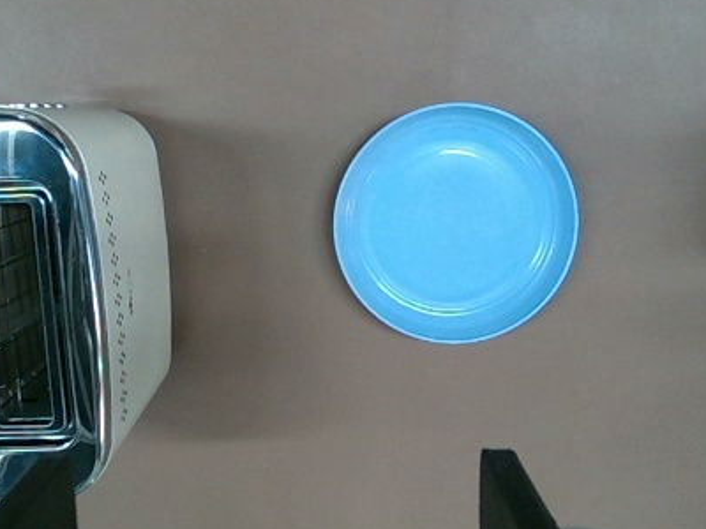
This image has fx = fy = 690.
If the frame stays fixed, which way must the picture move to put the toaster at <46, 191> in the centre, right or left? right
If the toaster at <46, 191> gets towed away from the middle of the image, which side goes first, left or right? left
